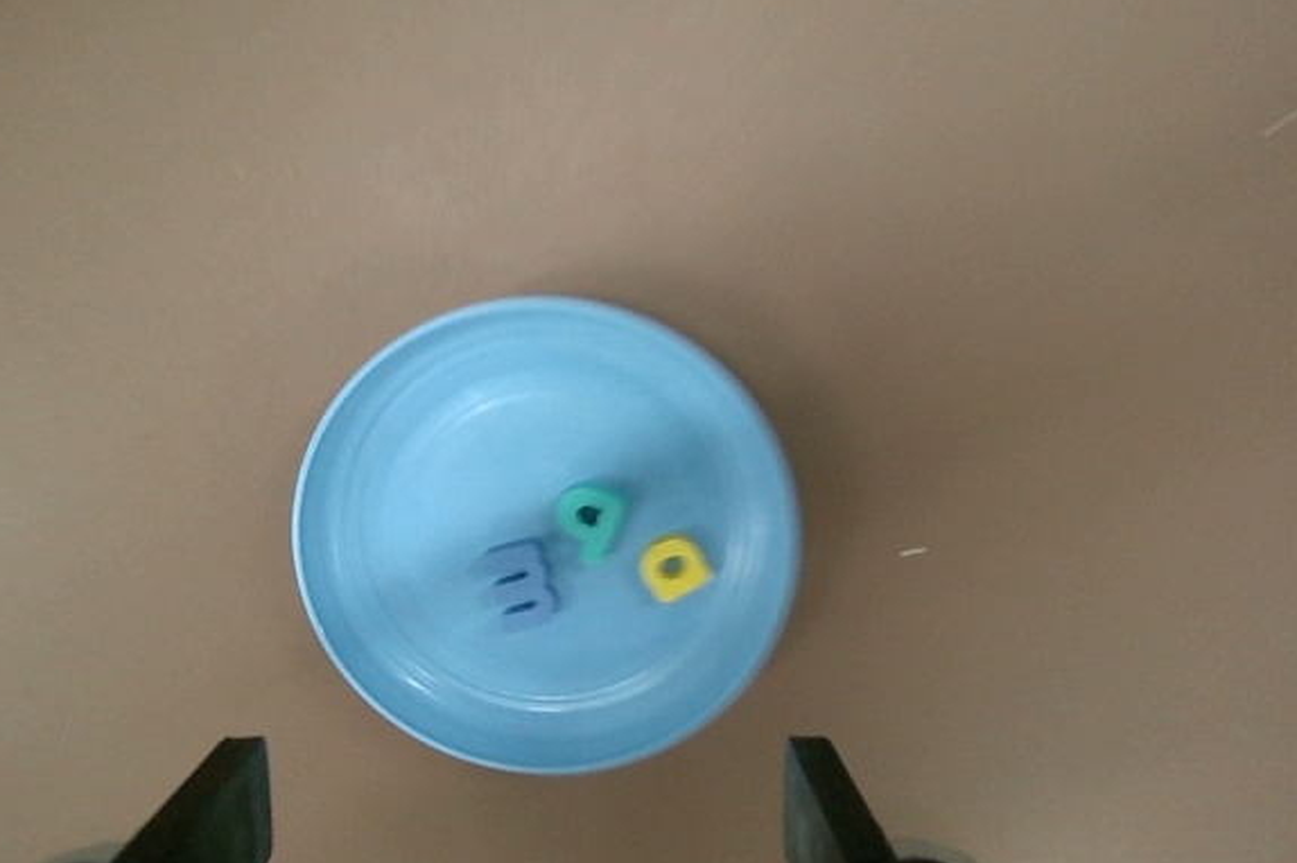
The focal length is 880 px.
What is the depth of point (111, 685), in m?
0.387
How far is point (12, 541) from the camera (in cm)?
37.2
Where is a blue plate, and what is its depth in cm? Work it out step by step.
Pixel: (511, 403)
Endpoints: (294, 535), (798, 535)
Apparent size = 798 − 294 = 504 px
True size ≈ 19.7 cm
Distance = focal length × true size ÷ apparent size = 880 × 19.7 ÷ 504 = 34.4 cm
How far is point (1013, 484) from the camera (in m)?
0.360
